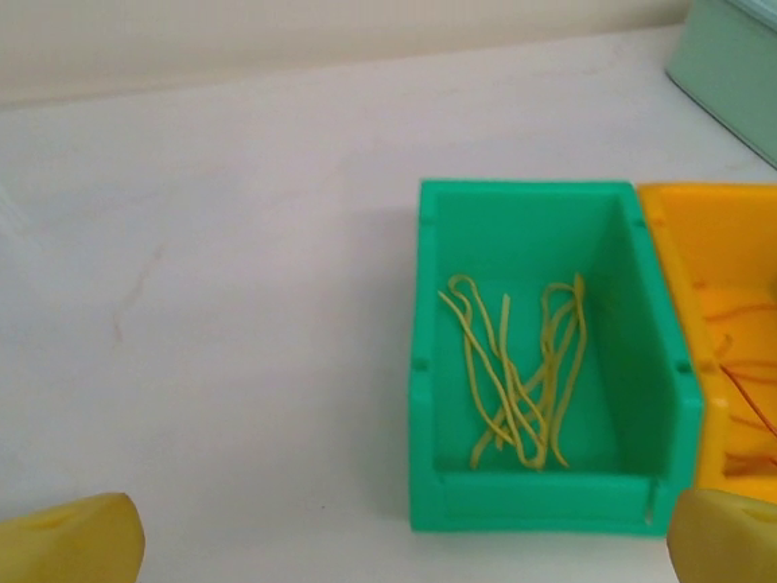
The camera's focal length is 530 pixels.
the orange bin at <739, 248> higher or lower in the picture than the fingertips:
higher
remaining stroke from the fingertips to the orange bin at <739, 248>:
24 cm
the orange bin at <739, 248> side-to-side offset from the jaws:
20 cm to the right
